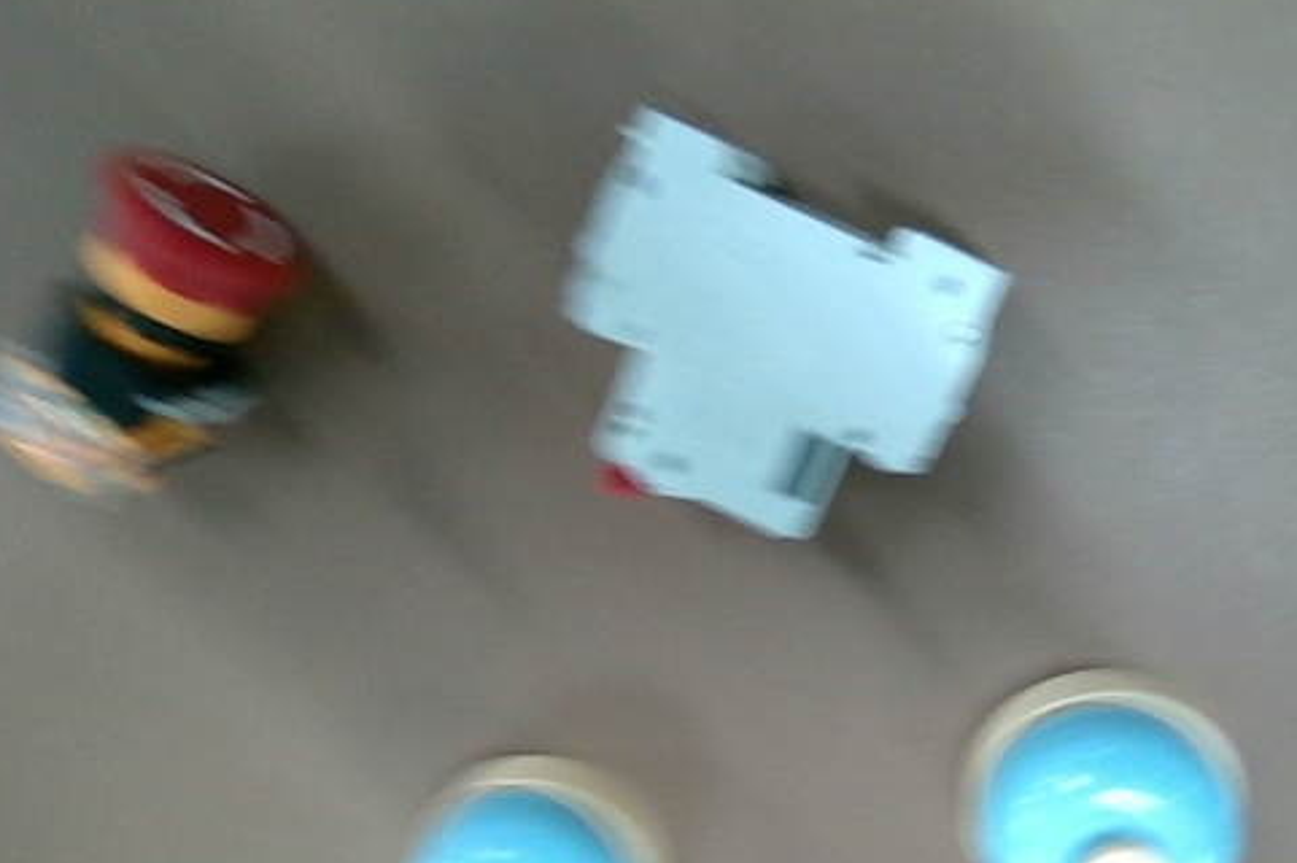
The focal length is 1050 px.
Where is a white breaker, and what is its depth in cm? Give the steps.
Pixel: (796, 346)
Endpoints: (690, 500), (817, 218)
Size in the image = √((817 - 690)² + (500 - 218)²) = 309 px
Actual size ≈ 6.1 cm
Depth = focal length × actual size / size in the image = 1050 × 6.1 / 309 = 20.7 cm
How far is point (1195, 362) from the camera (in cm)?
22.7
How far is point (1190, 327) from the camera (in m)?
0.225
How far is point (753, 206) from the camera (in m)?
0.197
